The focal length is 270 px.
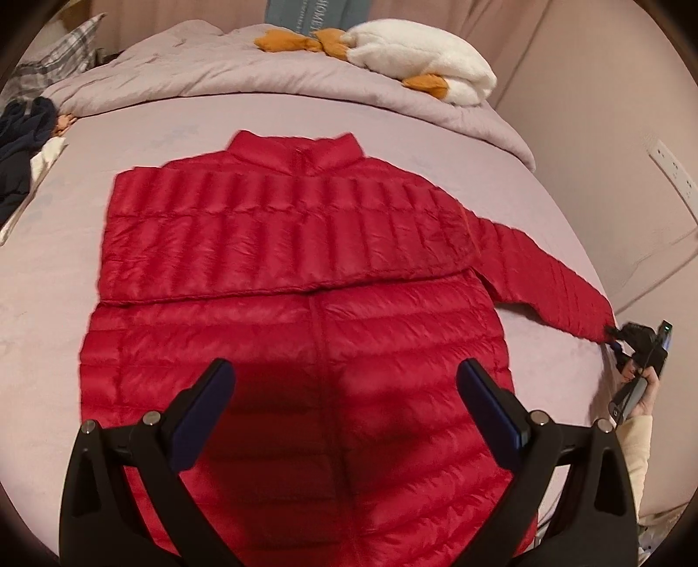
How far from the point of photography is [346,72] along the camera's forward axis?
49.8 centimetres

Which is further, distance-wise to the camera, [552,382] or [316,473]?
[552,382]

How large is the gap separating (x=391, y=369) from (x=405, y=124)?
552 mm

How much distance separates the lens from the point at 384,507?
138 millimetres

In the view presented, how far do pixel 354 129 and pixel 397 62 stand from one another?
1.117 ft

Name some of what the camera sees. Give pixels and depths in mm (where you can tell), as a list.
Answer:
- socket strip [672,170]
- white plush goose [418,65]: 519 mm
- red quilted puffer jacket [296,331]: 199 mm
- rumpled duvet [217,73]: 404 mm
- bed sheet [65,271]

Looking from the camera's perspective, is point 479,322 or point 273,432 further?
point 479,322

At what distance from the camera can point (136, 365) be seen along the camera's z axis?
0.490 feet

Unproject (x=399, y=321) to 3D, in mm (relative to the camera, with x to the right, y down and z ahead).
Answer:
(43, 31, 226)

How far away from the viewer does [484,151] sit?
576mm

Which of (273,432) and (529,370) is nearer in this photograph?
(273,432)

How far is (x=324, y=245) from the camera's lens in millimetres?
232

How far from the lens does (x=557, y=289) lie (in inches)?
12.64

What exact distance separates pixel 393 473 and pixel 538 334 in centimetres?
26.4

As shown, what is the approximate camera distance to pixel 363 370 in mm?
195

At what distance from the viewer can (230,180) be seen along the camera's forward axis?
9.58 inches

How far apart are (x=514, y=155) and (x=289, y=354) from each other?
84.3 centimetres

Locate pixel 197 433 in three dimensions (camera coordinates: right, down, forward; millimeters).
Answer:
(-51, 49, 69)
